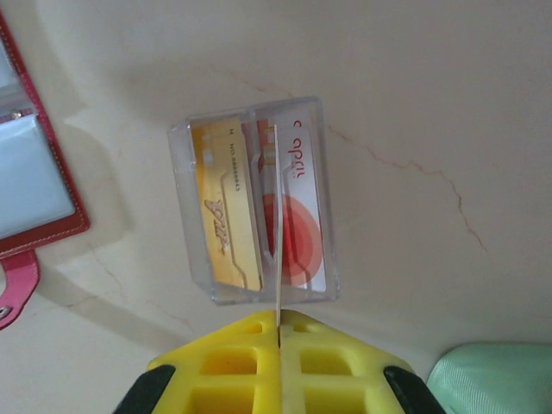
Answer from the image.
> From where this photo was taken, how far away is the spot at 398,162 (inches)? Just the number.
9.1
> How far into the scene is the spot at 475,101, counting from the camera (inches)? Just the number.
9.1
> In the actual world, the spot at 279,117 is how far from the spot at 52,190 (inches)? Just the number.
5.7
> Guess how far the spot at 205,282 is from the lens. Give it in inches. Just the number.
9.0
